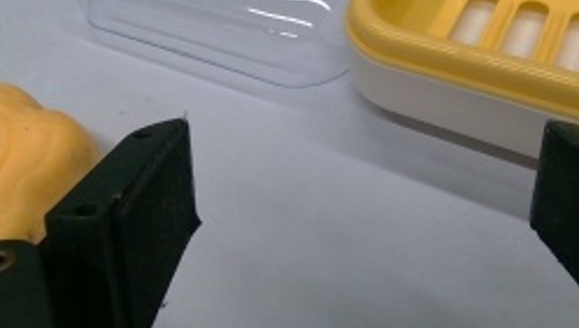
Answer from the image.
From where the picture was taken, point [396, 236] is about 0.14 m away.
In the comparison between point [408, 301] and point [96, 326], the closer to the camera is point [96, 326].
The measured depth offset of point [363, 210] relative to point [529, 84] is 0.03 m.
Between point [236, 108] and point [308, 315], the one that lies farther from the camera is point [236, 108].
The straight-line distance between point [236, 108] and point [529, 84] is 0.10 m.
